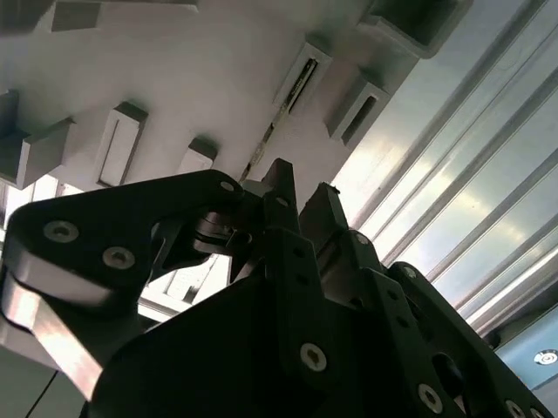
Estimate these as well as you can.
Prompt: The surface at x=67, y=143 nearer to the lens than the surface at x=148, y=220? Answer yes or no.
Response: No.

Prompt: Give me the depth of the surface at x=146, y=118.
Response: 208 millimeters.

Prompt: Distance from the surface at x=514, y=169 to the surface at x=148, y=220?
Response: 232 millimeters.

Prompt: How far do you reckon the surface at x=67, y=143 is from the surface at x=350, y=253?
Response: 198 millimeters.

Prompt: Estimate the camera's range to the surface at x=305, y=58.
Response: 169 millimeters.

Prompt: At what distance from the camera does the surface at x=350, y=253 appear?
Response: 115 millimeters.

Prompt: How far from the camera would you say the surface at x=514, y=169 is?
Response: 221 millimeters.

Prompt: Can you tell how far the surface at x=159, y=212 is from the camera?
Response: 90 millimeters.

